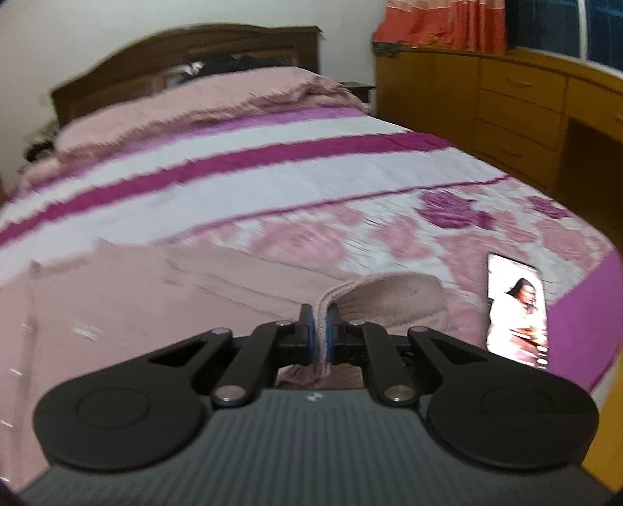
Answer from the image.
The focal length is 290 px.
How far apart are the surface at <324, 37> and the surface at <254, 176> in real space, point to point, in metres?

My estimate is 1.910 metres.

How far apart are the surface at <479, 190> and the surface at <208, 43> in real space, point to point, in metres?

My estimate is 1.978 metres.

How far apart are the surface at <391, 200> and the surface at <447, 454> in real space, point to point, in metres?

My estimate is 0.396 metres.

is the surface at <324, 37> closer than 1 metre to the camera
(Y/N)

N

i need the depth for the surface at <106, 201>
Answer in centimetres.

Maybe 49.5 centimetres.

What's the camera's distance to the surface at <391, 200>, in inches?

That's 16.2 inches.

